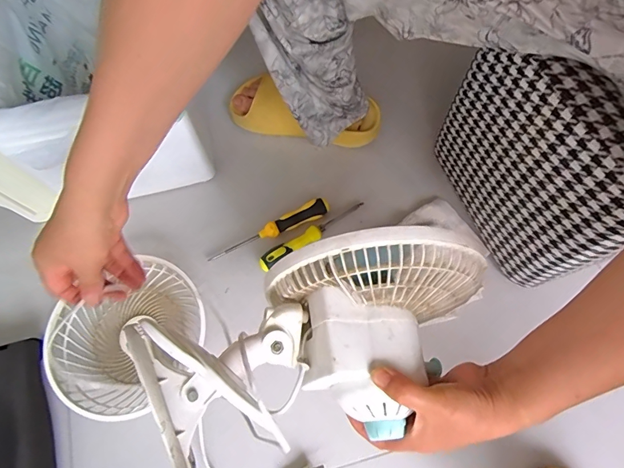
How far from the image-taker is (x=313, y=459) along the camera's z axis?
0.52 metres

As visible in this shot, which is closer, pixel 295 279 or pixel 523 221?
pixel 295 279

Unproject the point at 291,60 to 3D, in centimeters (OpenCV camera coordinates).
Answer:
(-2.7, -23.1, 53.7)

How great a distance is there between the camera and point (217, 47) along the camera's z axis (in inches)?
10.80

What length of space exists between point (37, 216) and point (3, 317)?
31.3 cm

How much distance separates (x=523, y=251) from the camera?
534 mm

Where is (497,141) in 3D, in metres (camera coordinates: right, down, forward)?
(0.229, -0.114, 0.497)

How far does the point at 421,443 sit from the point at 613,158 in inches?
11.82

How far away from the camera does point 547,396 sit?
28.3 cm

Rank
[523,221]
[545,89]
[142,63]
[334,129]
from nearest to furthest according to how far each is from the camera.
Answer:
[142,63] → [545,89] → [523,221] → [334,129]

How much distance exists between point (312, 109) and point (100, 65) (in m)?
0.36

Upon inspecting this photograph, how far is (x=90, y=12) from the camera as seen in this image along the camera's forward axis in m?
0.68

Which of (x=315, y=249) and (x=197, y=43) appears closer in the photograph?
(x=197, y=43)

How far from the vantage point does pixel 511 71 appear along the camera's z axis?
1.414 feet

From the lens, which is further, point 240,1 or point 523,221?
point 523,221

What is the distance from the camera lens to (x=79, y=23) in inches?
26.57

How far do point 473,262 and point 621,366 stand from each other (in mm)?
121

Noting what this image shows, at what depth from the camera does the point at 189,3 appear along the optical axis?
24.1 cm

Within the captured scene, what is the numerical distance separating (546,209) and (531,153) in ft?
0.22

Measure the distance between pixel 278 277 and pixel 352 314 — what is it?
0.07 metres

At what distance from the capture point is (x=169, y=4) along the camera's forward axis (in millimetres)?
237

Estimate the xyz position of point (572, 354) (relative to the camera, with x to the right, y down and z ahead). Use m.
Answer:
(0.177, 0.082, 0.274)

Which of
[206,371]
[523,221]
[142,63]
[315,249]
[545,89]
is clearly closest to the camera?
[142,63]
